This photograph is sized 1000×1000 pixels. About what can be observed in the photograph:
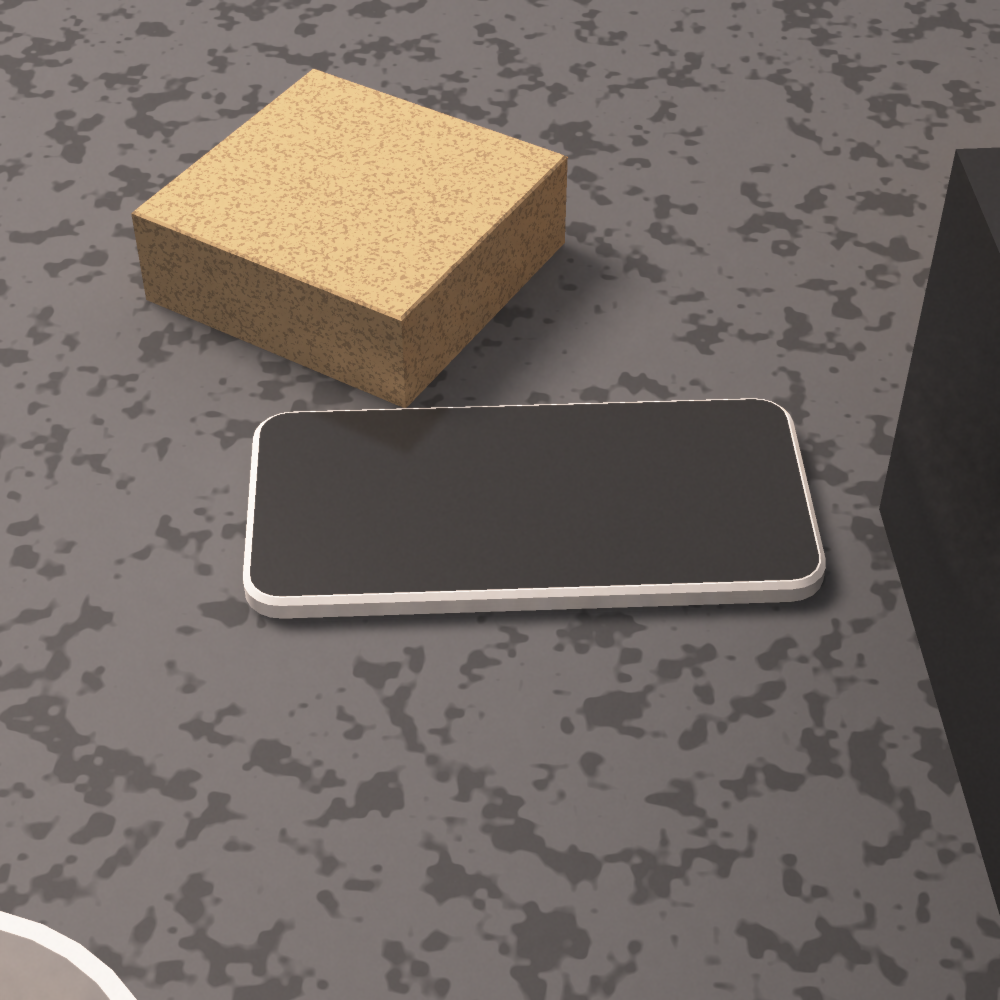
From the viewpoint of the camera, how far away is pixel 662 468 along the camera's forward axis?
0.510 metres

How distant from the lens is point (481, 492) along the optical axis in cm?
50.3

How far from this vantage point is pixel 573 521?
0.495 meters

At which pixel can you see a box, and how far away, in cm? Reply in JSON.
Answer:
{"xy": [354, 233], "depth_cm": 54.2}

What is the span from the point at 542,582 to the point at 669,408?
0.078 metres

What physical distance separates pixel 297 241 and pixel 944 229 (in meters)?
0.196

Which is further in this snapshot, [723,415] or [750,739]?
[723,415]

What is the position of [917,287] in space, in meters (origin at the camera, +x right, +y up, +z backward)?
(0.133, 0.068, -0.580)

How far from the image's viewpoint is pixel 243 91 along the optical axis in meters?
0.660

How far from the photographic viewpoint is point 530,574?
1.578 feet

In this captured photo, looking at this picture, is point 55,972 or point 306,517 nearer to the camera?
point 55,972

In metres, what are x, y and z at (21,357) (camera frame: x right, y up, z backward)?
(-0.146, 0.044, -0.555)

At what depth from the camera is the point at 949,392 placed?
43.8 centimetres

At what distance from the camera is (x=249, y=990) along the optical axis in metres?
0.404

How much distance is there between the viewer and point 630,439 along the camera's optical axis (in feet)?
1.699

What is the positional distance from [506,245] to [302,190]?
6.5cm

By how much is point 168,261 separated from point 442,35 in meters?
0.186

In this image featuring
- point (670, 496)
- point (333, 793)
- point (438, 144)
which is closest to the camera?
point (333, 793)
